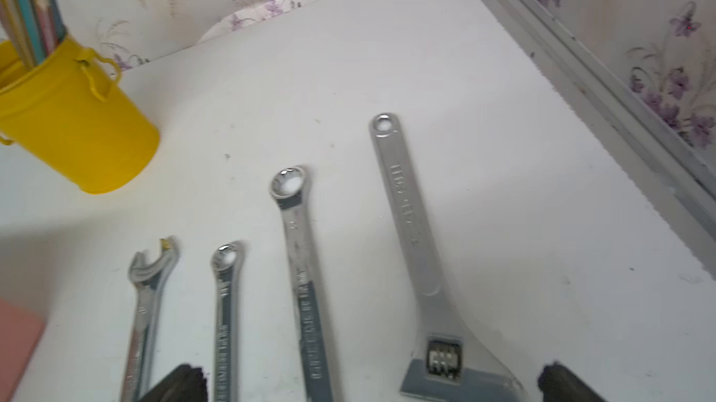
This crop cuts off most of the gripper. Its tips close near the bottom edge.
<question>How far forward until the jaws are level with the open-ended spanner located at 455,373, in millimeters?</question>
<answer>69 mm.</answer>
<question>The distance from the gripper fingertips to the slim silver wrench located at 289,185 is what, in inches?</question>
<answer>8.8 in.</answer>
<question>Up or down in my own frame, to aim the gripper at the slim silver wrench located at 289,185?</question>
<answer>Down.</answer>
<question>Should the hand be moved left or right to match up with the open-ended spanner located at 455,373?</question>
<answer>Right.</answer>
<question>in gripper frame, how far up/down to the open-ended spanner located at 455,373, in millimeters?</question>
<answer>Down 88 mm.</answer>
